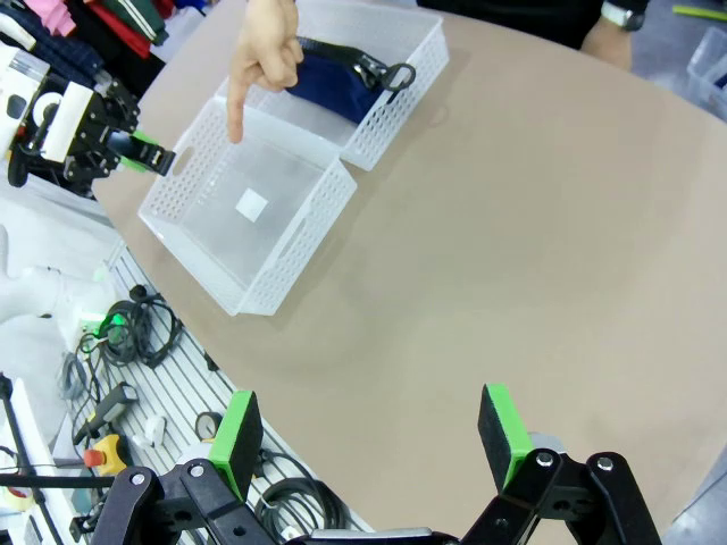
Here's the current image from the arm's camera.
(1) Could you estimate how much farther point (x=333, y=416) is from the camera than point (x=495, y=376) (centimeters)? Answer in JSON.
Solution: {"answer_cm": 6.0}
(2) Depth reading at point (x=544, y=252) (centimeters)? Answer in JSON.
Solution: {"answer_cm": 38.3}
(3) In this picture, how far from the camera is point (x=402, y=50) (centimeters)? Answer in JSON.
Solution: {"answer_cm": 51.5}
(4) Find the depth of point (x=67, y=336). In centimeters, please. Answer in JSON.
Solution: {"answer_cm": 78.1}
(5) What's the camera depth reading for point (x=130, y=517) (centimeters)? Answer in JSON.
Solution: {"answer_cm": 7.4}
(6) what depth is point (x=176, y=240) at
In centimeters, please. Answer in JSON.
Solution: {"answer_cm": 54.9}
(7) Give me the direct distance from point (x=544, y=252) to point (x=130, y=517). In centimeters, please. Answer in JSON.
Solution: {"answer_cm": 39.6}
